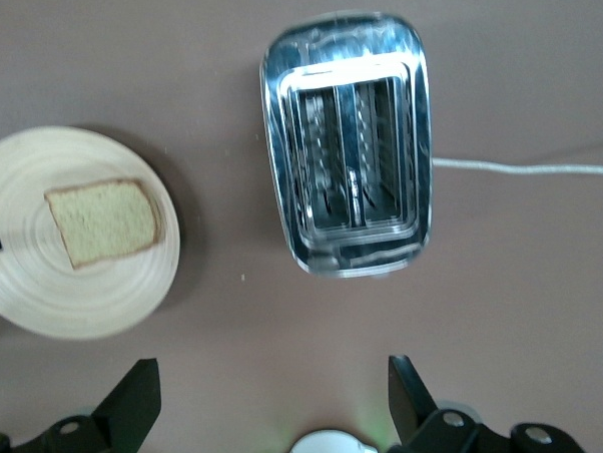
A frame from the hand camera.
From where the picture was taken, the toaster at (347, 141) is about 14.4 inches away.
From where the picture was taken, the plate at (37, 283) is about 23.2 inches away.
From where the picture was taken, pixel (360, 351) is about 25.9 inches away.
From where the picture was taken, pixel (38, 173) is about 21.0 inches away.
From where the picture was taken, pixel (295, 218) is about 15.5 inches away.
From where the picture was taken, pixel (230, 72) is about 20.2 inches away.
